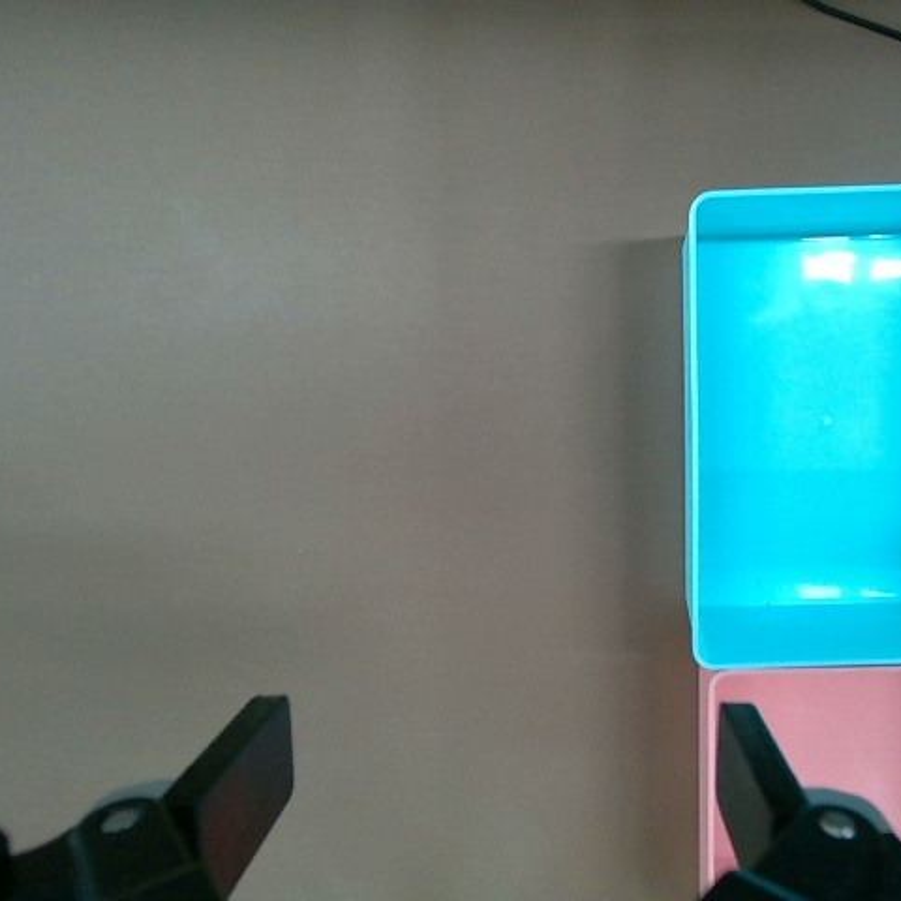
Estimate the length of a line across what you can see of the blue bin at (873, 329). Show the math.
Physical size: about 31.8 cm
Edge pixels: (875, 186), (880, 663)
Size in pixels = sqrt((880 - 875)^2 + (663 - 186)^2) = 477 px
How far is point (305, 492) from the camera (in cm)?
59.4
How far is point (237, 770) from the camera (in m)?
0.125
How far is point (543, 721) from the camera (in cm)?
60.9
